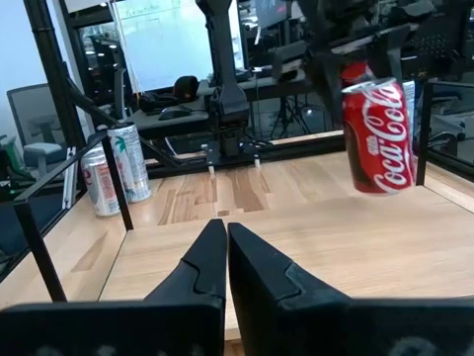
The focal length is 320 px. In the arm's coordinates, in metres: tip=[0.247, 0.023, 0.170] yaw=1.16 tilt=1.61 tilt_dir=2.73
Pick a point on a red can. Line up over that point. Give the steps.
Red can: at (377, 130)
Going straight down, the gripper lands: below the image
Offset right in the image ≈ 0.176 m
Offset up in the image ≈ 0.250 m
Image right, in the arm's axes = (cos(yaw), sin(yaw)) = (cos(1.16), sin(1.16)) = (0.399, 0.917)
Image up, in the arm's axes = (-sin(yaw), cos(yaw)) = (-0.917, 0.399)
Move = offset right × image right + offset up × image up = 0.176 × (0.399, 0.917) + 0.250 × (-0.917, 0.399) = (-0.159, 0.261) m
Target = tip + move = (0.247, 0.023) + (-0.159, 0.261) = (0.088, 0.284) m
Distance to move = √((-0.159)² + 0.261²) = 0.306 m
Lined up to begin with (within 0.02 m)? 0.306 ≥ 0.02, so no
